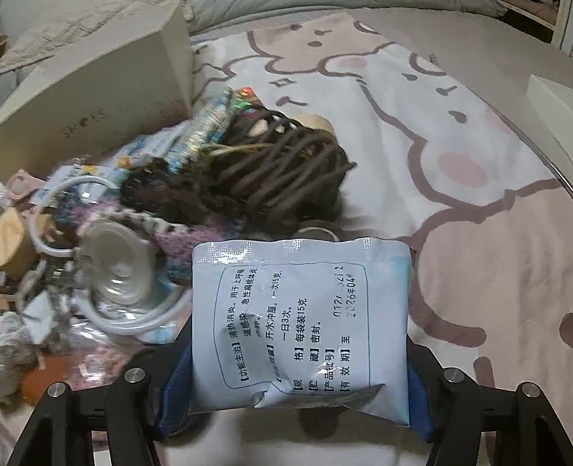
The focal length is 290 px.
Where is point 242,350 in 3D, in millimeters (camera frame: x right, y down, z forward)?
(-14, 36, 84)

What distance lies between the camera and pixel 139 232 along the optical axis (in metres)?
0.160

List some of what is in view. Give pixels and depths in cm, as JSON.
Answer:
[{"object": "sachet", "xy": [301, 324], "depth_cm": 8.3}]

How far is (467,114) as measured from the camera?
0.830 ft

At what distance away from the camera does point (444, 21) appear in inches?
22.41

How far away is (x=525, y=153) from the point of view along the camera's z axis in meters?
0.206

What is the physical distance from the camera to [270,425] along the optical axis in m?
0.116

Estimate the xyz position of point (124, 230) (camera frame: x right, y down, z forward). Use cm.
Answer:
(-9.0, -0.2, 14.5)

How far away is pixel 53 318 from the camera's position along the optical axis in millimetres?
143

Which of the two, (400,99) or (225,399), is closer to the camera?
(225,399)

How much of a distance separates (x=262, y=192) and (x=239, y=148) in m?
0.038

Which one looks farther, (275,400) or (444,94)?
(444,94)

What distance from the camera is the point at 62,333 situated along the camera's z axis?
0.464 ft

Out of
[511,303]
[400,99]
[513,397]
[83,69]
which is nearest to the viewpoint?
[513,397]

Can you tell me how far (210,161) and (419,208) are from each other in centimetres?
14.2

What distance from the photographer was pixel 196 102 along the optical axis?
32.1 centimetres

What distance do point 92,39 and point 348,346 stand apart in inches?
23.40

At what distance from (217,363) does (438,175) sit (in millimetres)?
206
